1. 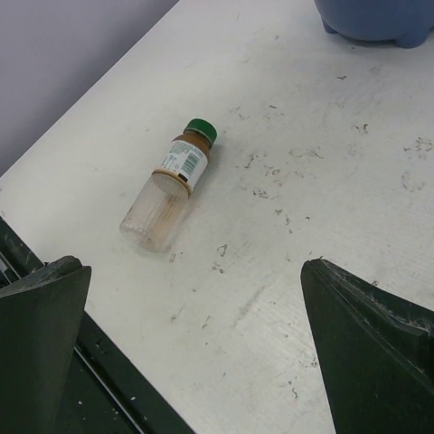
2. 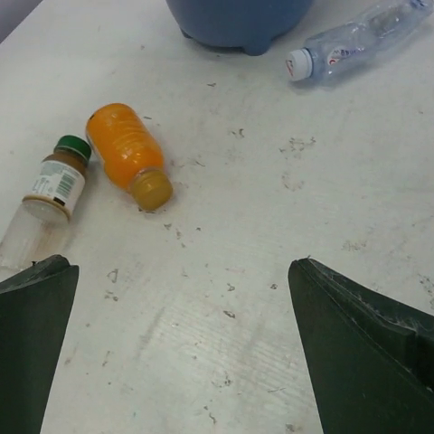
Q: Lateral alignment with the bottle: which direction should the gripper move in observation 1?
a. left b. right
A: a
